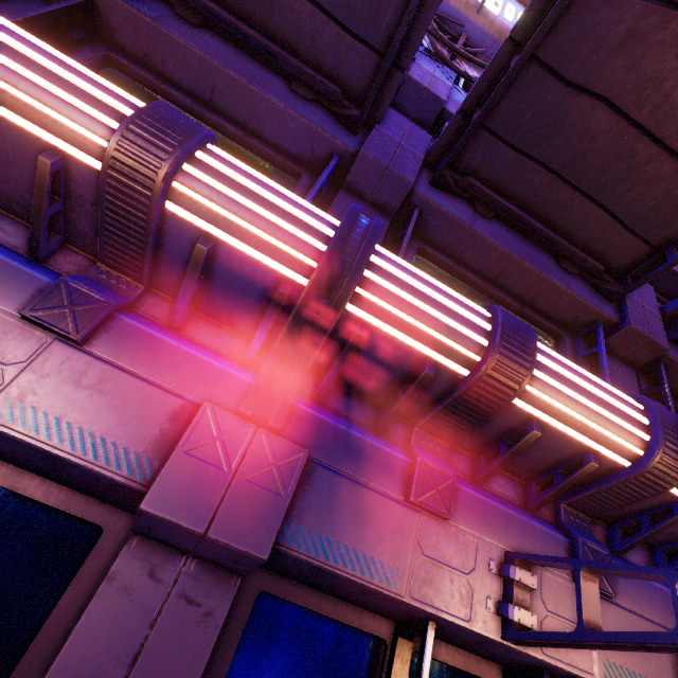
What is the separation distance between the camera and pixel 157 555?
2414 millimetres

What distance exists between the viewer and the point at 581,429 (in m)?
3.04

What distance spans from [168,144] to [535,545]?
447 cm

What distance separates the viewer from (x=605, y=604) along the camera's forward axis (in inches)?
124

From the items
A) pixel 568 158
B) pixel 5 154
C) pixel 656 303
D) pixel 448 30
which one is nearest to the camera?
pixel 5 154

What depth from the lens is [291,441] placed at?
269cm

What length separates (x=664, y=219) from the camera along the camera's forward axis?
495 cm

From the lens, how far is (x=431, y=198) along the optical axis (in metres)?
5.02

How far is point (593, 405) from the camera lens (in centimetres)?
300

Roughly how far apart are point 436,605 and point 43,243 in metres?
4.11

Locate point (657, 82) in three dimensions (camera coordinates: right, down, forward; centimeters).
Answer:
(369, -298, 393)

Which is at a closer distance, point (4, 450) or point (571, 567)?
point (4, 450)

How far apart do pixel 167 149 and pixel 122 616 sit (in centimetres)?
312

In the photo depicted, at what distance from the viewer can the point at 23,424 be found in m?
2.12

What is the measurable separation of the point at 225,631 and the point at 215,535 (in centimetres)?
95

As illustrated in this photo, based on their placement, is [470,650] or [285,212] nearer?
[285,212]

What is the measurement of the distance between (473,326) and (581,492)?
221 centimetres

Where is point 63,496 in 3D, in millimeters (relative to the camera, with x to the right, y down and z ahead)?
(-1994, 1137, 2449)

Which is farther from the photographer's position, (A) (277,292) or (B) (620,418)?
(B) (620,418)

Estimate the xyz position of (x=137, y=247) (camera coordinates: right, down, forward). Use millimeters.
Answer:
(-1566, -711, 2631)

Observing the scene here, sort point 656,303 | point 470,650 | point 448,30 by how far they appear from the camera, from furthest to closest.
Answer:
1. point 448,30
2. point 656,303
3. point 470,650

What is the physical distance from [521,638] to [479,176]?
5.50 m

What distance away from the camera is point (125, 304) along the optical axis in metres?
2.71
